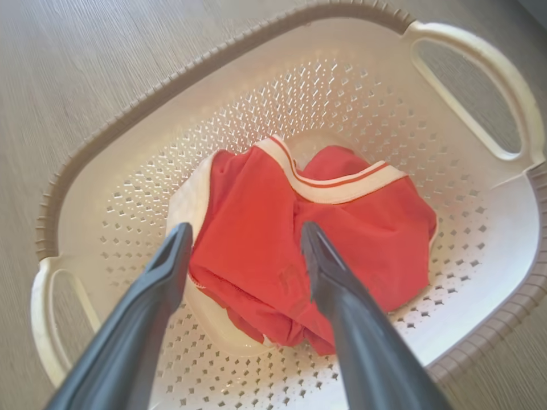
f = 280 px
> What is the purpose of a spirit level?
A spirit level is used to check whether a surface is horizontal or vertical.
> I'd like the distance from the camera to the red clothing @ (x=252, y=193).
223 mm
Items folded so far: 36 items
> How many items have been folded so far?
36 items.
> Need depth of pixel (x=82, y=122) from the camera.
366 mm
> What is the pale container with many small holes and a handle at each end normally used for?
Holding and carrying laundry.
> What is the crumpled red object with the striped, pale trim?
It is a piece of clothing.
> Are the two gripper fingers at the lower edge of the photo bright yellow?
No, they are dark grey.
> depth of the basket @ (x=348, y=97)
238 mm
